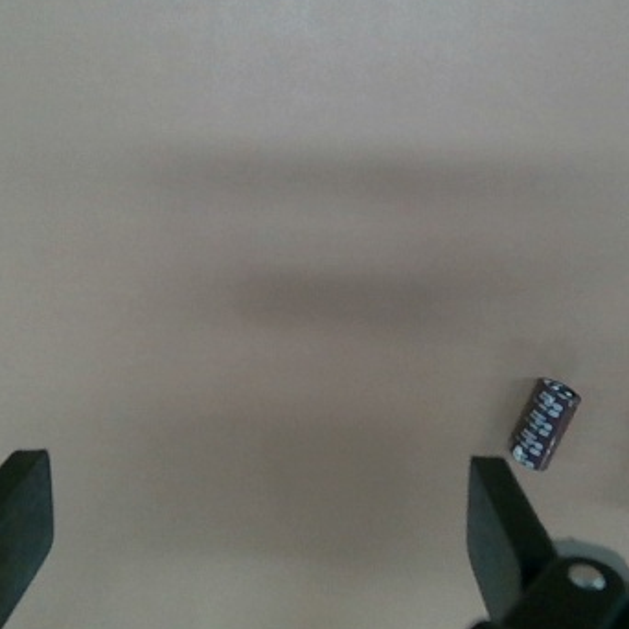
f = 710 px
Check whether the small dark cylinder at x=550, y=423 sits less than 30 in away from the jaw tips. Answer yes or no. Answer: Yes.
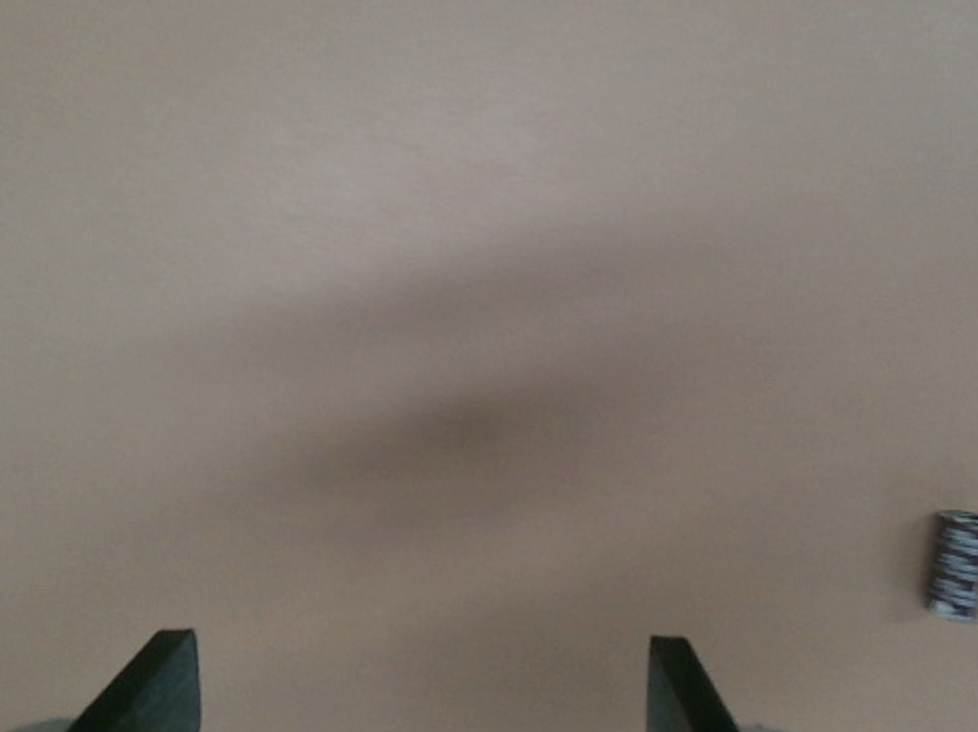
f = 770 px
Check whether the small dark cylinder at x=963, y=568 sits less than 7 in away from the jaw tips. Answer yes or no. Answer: No.
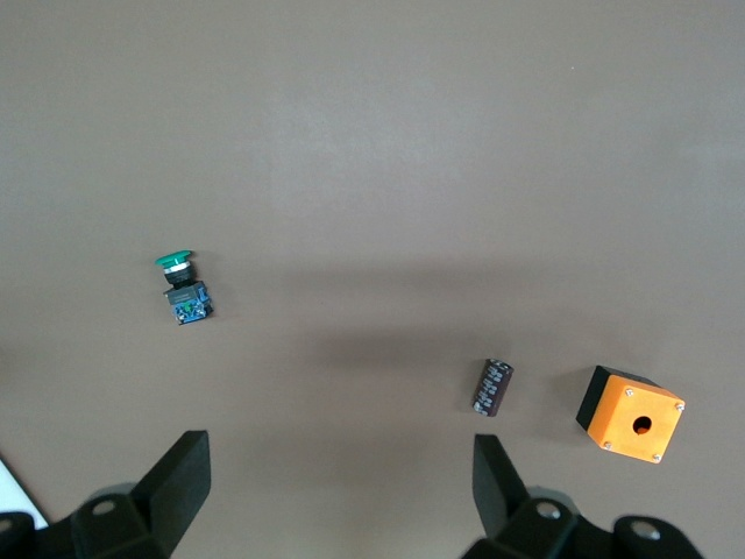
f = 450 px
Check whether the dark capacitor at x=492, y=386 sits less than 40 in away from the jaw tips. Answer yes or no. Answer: Yes.
